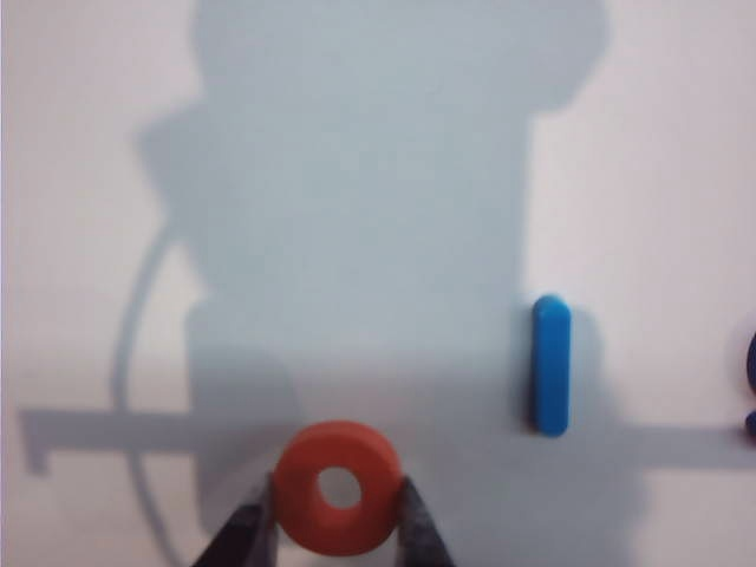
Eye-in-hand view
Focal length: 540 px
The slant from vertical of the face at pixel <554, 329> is 85 degrees.
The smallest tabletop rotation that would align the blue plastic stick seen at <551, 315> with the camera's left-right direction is 87 degrees.
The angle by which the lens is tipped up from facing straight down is 13 degrees.
